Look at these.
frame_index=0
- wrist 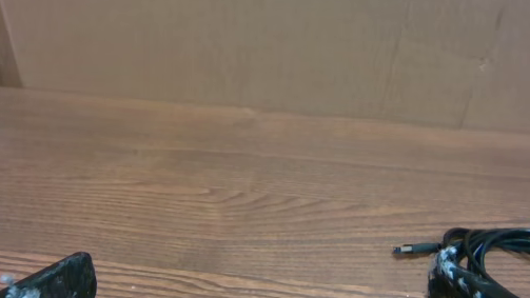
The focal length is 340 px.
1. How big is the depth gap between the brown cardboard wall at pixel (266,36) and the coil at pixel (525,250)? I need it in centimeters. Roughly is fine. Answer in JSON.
{"estimate_cm": 24}
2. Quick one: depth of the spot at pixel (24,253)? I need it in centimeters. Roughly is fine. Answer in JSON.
{"estimate_cm": 31}
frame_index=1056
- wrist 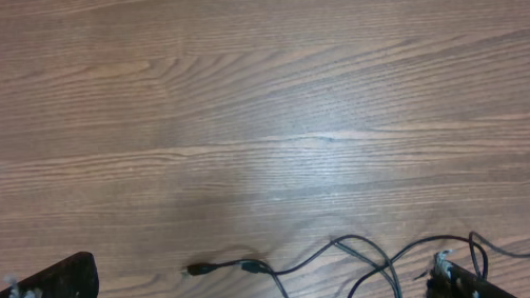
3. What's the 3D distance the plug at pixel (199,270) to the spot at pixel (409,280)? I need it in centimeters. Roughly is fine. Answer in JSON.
{"estimate_cm": 27}
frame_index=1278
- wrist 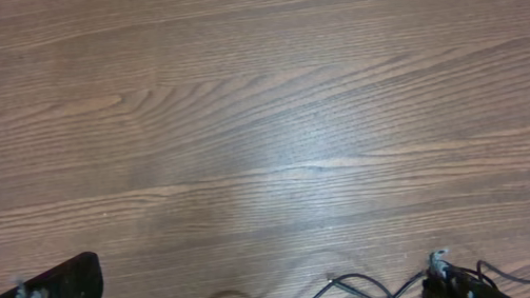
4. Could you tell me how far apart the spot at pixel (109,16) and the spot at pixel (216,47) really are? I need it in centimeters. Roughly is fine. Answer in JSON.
{"estimate_cm": 15}
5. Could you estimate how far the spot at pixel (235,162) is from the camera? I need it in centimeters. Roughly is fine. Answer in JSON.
{"estimate_cm": 43}
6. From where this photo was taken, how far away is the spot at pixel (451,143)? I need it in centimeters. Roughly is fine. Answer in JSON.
{"estimate_cm": 44}
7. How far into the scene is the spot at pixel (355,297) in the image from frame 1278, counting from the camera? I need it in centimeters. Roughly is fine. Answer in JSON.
{"estimate_cm": 41}
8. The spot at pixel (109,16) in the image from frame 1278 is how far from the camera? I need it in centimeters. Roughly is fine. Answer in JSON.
{"estimate_cm": 45}
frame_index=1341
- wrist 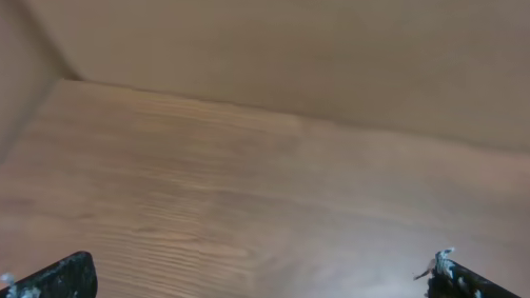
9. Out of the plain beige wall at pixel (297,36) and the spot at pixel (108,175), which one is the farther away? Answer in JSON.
{"estimate": "spot at pixel (108,175)"}
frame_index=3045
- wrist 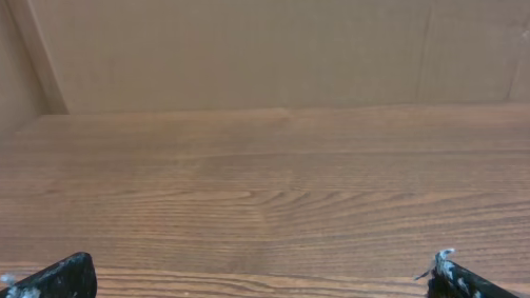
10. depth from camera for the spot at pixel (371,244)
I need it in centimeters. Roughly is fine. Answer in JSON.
{"estimate_cm": 32}
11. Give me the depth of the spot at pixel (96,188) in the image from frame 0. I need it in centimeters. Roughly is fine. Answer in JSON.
{"estimate_cm": 40}
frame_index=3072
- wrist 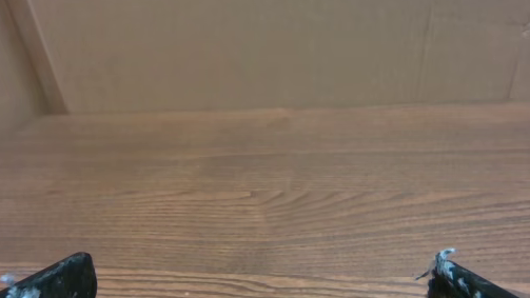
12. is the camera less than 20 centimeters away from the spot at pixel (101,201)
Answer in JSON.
{"estimate": false}
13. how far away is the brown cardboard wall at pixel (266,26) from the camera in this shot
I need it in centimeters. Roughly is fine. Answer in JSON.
{"estimate_cm": 56}
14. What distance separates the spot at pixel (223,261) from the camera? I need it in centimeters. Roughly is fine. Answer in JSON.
{"estimate_cm": 32}
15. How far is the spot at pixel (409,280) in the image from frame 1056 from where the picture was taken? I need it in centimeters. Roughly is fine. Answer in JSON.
{"estimate_cm": 44}
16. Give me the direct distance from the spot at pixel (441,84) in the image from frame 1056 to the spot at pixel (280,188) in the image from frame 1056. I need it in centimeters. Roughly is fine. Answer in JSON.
{"estimate_cm": 27}
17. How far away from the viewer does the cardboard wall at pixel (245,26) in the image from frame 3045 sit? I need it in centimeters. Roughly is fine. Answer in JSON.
{"estimate_cm": 57}
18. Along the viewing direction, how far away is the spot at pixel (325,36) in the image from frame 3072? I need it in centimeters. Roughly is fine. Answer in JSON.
{"estimate_cm": 56}
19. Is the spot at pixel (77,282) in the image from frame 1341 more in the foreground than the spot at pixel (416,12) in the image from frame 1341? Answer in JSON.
{"estimate": true}
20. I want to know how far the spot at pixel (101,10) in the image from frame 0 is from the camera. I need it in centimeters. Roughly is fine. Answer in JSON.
{"estimate_cm": 58}
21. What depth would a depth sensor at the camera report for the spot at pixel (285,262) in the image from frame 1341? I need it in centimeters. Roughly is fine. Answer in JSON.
{"estimate_cm": 48}
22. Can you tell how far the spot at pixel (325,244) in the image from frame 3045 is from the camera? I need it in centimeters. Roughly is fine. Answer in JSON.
{"estimate_cm": 32}
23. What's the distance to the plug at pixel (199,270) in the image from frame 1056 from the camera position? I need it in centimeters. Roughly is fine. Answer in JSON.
{"estimate_cm": 44}
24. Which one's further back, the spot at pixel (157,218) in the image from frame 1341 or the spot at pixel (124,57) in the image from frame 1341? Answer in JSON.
{"estimate": "spot at pixel (124,57) in the image from frame 1341"}
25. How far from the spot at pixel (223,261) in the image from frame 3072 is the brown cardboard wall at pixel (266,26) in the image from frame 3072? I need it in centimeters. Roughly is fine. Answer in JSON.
{"estimate_cm": 39}
